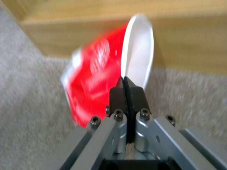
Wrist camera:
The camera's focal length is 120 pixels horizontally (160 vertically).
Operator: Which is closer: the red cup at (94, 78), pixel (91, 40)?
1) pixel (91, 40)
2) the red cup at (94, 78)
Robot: 2
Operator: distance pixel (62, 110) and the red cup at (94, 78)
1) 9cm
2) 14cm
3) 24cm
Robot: 2
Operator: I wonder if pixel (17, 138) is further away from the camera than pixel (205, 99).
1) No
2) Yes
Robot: 2
